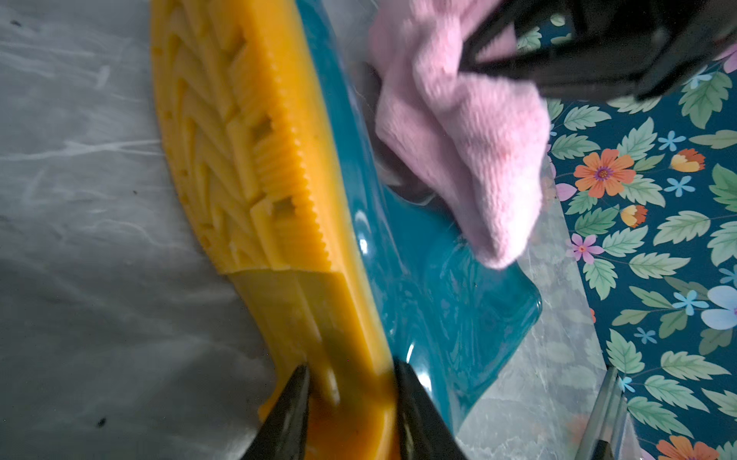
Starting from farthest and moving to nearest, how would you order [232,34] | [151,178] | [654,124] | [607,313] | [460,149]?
1. [607,313]
2. [654,124]
3. [460,149]
4. [151,178]
5. [232,34]

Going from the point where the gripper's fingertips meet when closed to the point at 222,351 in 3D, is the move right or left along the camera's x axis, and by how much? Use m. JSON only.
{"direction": "left", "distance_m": 0.052}

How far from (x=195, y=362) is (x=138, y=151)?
76mm

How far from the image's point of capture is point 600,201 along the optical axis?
1.613 feet

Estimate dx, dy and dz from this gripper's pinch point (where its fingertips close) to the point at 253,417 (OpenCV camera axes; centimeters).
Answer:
(-4.1, 1.9, 0.7)

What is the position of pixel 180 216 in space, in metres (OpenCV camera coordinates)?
(-0.069, -0.005, 0.100)

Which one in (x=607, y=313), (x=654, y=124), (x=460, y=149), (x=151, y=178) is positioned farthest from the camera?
(x=607, y=313)

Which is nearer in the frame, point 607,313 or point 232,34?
point 232,34

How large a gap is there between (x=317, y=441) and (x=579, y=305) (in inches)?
19.82

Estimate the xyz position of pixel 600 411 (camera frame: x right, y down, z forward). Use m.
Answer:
(0.363, 0.253, 0.382)

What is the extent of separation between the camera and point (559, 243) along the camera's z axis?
0.43m

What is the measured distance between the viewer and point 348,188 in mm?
75

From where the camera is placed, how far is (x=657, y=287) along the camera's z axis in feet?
1.46

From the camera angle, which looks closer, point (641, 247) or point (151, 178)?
point (151, 178)

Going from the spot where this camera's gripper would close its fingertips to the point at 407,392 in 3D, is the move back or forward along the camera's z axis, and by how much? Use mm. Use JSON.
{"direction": "back", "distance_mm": 20}

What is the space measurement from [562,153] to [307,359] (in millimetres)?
655

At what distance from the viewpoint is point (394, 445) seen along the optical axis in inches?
3.09

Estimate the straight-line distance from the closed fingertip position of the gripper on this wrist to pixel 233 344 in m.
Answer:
0.05

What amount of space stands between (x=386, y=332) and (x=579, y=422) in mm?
407

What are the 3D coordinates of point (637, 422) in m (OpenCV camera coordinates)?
(0.515, 0.330, 0.470)

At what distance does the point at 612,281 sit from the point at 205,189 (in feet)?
2.20

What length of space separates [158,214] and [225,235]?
38 millimetres

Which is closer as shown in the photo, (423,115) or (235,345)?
(235,345)

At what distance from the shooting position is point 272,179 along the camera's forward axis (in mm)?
60

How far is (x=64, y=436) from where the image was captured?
7.4 centimetres

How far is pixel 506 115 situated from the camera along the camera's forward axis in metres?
0.12

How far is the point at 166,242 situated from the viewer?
9.6 centimetres
